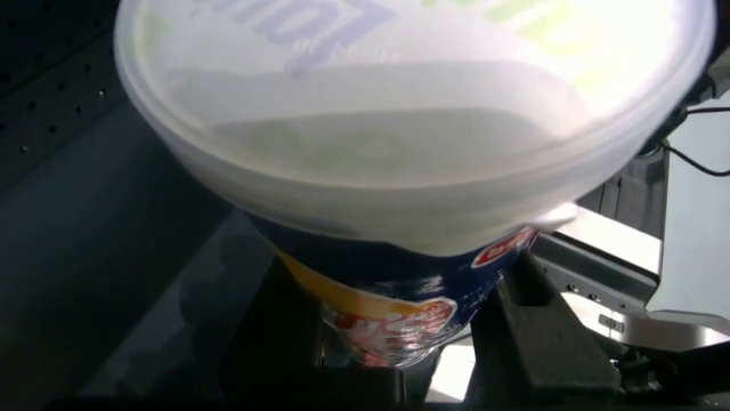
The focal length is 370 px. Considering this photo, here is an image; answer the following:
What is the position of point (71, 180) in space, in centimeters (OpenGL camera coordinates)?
(-22.5, 2.3, -28.9)

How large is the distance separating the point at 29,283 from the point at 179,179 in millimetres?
115

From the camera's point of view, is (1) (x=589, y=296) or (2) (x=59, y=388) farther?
(1) (x=589, y=296)

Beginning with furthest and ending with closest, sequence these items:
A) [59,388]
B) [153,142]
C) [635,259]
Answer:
1. [635,259]
2. [153,142]
3. [59,388]

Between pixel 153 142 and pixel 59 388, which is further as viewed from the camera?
pixel 153 142

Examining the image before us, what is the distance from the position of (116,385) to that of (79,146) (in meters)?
0.198

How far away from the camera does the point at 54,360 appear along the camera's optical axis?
22.3 centimetres

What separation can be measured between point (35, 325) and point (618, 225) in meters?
0.576

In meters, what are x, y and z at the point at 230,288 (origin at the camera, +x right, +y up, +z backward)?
(-0.089, -0.052, -0.253)

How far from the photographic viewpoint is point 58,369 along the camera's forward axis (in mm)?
221

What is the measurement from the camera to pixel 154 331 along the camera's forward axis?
23.5 cm

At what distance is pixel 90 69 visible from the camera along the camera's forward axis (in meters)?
0.300

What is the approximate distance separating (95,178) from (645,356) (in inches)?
21.75

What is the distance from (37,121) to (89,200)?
7.1cm

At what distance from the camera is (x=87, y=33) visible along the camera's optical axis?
0.286 m

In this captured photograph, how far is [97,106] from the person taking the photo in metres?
0.318

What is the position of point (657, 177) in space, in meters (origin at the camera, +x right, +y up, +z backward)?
(0.397, 0.045, -0.508)

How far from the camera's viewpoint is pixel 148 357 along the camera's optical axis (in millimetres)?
227

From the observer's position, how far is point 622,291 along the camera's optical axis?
0.453 metres

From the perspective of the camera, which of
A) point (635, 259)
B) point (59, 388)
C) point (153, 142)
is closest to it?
point (59, 388)

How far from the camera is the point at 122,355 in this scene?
227 mm

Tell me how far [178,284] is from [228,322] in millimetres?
45

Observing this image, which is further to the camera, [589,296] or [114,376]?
[589,296]
